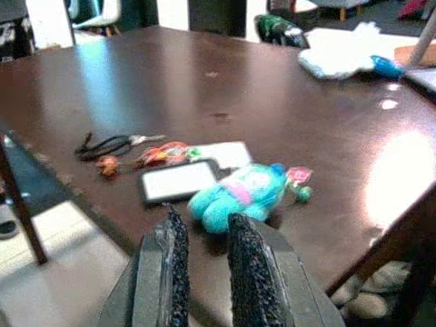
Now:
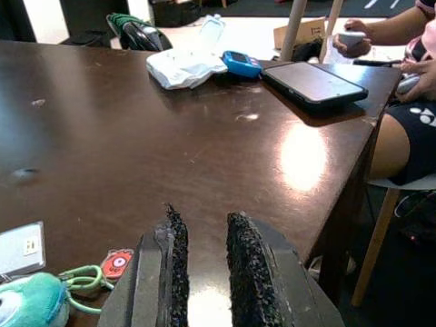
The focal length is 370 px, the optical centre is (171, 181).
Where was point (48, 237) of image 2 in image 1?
[251, 150]
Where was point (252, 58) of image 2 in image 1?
[395, 63]
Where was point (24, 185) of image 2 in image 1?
[221, 123]
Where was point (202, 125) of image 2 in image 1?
[351, 104]
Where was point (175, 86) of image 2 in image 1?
[326, 77]
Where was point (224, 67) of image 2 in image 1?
[371, 66]
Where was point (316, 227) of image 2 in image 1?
out of view
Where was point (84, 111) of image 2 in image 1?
[252, 84]
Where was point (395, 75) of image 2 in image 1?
out of view
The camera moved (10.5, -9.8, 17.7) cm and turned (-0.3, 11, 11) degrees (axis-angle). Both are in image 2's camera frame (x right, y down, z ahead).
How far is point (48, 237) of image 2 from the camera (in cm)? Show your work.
In image 1: (251, 150)
Lens distortion: small
With the camera's turn undone = (251, 150) rotated by (0.3, -11, -11) degrees = (172, 141)
Parallax in x = 172 − 48 = 124 px
Pixels from centre = 172 − 171 = 1 px
Depth = (focal length × move right − pixels from centre × move ahead) ÷ parallax = (370 × 10.5 − 1 × 17.7) ÷ 124 = (3885 − 17.7) ÷ 124 = 3867.3 ÷ 124 = 31.2 cm
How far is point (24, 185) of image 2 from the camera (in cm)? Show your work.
In image 1: (221, 123)
Lens distortion: small
With the camera's turn undone = (221, 123) rotated by (0.3, -11, -11) degrees = (138, 120)
Parallax in x = 138 − 24 = 114 px
Pixels from centre = 138 − 171 = -33 px
Depth = (focal length × move right − pixels from centre × move ahead) ÷ parallax = (370 × 10.5 − (-33) × 17.7) ÷ 114 = (3885 − (-584.1)) ÷ 114 = 4469.1 ÷ 114 = 39.2 cm
